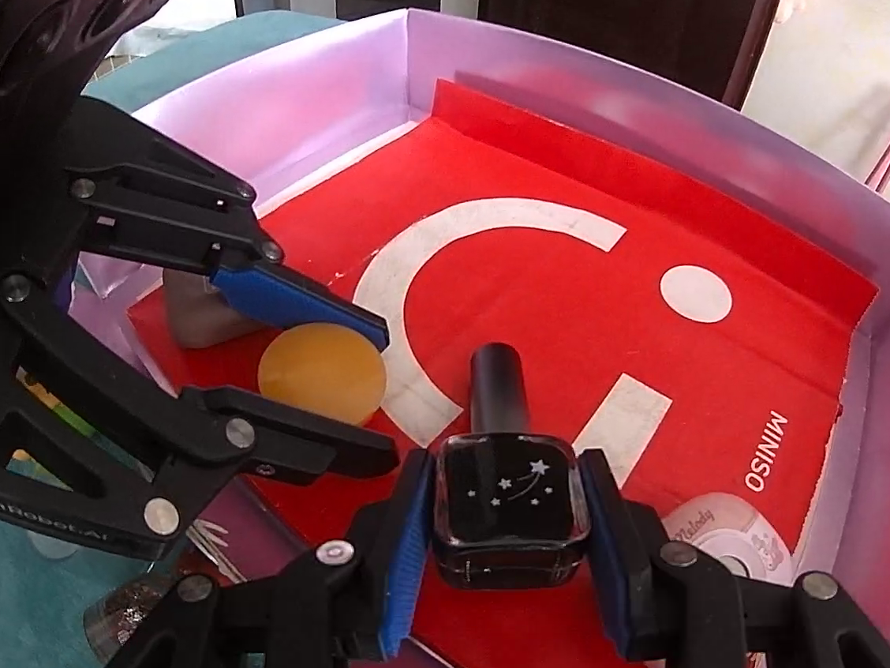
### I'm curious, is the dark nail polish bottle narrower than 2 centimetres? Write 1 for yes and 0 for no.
0

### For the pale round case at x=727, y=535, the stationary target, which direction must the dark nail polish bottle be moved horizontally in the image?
Right

